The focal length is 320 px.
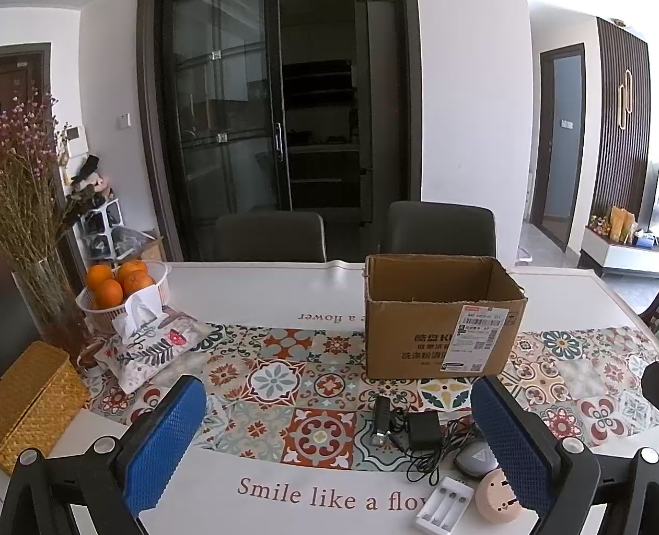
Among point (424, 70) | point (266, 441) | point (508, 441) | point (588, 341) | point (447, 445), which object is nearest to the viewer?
point (508, 441)

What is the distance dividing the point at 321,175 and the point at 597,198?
8.520ft

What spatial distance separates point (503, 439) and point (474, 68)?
1689mm

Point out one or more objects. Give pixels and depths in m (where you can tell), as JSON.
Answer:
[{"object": "floral tissue pouch", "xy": [154, 344], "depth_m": 0.508}, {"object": "woven yellow box", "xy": [28, 404]}]

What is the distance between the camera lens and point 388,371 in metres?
0.478

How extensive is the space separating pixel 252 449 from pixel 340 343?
26.2 cm

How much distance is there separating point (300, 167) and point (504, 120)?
2046 millimetres

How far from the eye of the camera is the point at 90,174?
164.3 centimetres

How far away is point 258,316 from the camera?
67.0cm

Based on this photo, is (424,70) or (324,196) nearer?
(424,70)

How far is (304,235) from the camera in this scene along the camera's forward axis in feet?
3.060

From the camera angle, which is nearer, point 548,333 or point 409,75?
point 548,333

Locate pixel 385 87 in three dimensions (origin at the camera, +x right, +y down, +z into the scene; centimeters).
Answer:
(29.6, -98.7, 153.8)

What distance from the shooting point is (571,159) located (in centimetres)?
287.5

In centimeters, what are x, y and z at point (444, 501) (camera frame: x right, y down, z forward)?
(13.5, 27.4, 28.6)

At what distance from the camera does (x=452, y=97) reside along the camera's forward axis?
1328 millimetres

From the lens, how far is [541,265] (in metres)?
2.391

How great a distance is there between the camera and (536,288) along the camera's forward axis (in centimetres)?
70.2
